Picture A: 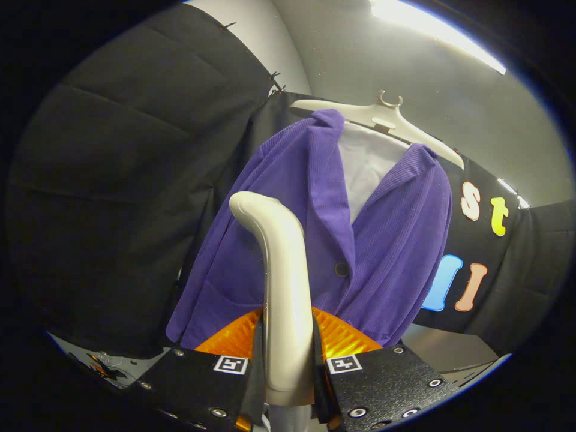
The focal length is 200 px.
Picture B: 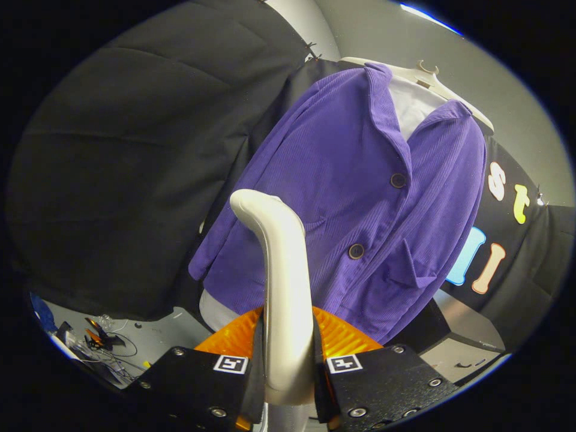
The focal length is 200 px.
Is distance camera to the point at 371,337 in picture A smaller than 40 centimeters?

Yep

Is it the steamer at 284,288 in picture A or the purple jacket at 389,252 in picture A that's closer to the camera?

The steamer is the nearer one.

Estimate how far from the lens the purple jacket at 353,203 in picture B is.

The purple jacket at 353,203 in picture B sits about 26.5 centimeters away.

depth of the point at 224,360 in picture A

5.9 centimeters or so.

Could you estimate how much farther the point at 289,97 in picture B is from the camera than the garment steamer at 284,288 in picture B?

It's 78.9 centimeters farther away.

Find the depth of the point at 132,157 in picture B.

That's 50.5 centimeters.

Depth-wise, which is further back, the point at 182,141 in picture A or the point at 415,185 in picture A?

The point at 182,141 in picture A sits farther back.

